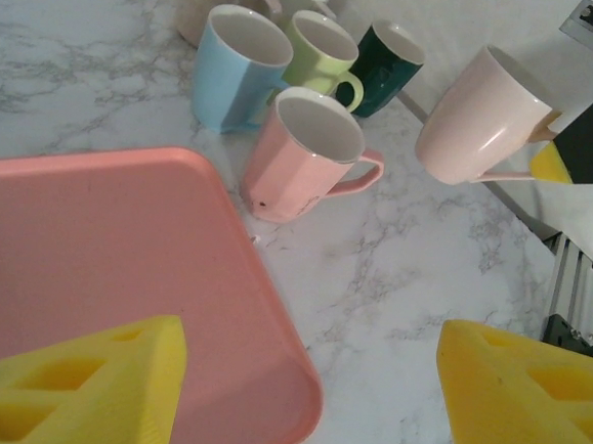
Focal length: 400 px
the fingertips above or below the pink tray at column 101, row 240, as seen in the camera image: Below.
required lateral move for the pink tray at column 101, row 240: Left.
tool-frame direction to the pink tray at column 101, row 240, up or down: Down.
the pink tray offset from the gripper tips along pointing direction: 180mm.
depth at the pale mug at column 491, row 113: 290mm.
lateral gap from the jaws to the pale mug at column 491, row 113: 128mm right.
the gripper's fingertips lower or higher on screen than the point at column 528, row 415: Higher.
